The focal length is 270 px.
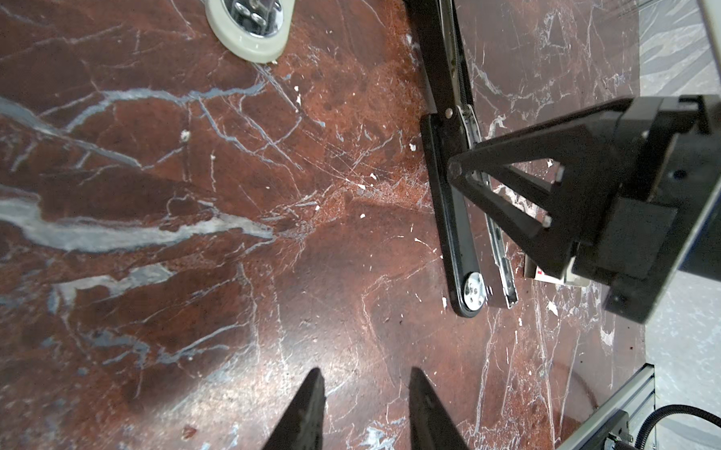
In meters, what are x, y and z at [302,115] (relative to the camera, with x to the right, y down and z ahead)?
(-0.032, -0.057, 0.152)

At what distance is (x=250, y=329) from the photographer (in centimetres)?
13.4

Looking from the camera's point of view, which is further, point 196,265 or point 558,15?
point 558,15

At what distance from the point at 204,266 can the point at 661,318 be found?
803 millimetres

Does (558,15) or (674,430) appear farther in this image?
(674,430)

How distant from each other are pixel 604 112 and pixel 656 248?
2.06 inches

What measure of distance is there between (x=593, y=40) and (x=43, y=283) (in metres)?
0.617

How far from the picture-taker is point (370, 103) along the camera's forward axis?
178 mm

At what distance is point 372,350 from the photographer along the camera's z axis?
172mm

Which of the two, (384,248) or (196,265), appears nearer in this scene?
(196,265)

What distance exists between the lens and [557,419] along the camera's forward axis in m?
0.308

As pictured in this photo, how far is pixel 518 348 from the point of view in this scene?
26.7cm

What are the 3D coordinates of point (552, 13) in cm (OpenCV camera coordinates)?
(23.4, -24.0, 32.9)

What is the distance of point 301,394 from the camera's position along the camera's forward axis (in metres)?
0.080

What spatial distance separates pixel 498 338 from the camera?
24.9 centimetres

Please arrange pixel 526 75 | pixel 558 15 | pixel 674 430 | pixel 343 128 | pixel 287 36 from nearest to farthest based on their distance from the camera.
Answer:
pixel 287 36, pixel 343 128, pixel 526 75, pixel 558 15, pixel 674 430

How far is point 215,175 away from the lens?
0.422 ft

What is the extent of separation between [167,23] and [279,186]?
7.9 cm

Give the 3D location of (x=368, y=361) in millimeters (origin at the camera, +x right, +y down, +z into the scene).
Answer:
(5, 81, 170)

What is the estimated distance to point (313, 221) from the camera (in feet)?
0.504

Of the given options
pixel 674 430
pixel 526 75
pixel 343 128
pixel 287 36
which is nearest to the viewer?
pixel 287 36

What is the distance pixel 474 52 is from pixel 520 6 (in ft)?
0.361
